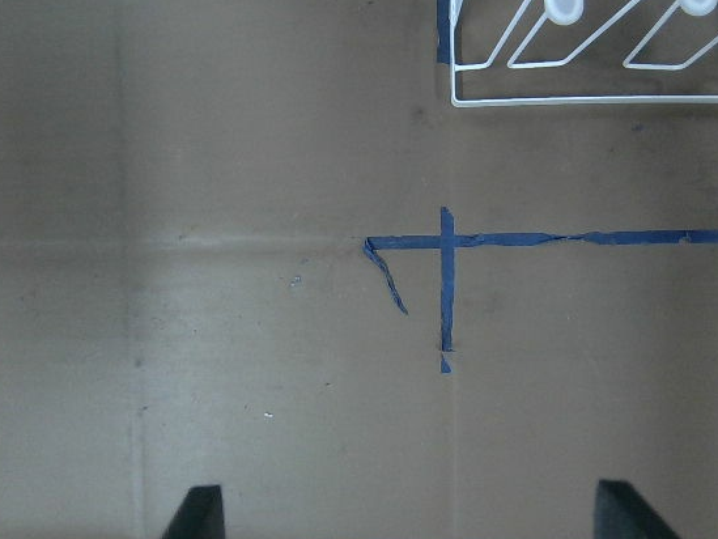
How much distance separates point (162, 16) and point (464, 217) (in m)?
0.281

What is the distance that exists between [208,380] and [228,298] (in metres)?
0.067

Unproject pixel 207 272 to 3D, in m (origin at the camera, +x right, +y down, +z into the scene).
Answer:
(-0.119, 0.003, 0.479)

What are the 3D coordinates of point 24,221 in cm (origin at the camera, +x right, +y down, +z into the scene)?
(-26.6, -3.8, 48.5)

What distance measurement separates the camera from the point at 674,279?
460 mm

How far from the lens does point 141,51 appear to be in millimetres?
476

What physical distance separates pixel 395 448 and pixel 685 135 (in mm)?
324

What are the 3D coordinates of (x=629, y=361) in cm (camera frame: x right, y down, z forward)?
(20.7, 7.1, 46.4)

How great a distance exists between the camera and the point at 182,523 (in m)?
0.125

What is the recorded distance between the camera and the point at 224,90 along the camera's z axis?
0.473 m

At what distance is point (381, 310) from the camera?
0.473 m

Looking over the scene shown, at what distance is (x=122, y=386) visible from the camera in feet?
1.591

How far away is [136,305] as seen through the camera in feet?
1.582

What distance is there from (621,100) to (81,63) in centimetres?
41.6

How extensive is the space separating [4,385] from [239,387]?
19.2 cm

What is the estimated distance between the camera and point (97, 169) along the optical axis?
48.0 centimetres

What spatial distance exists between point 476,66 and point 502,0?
0.174 ft

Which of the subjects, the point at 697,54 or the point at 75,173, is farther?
the point at 75,173

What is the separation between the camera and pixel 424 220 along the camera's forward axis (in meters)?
0.468
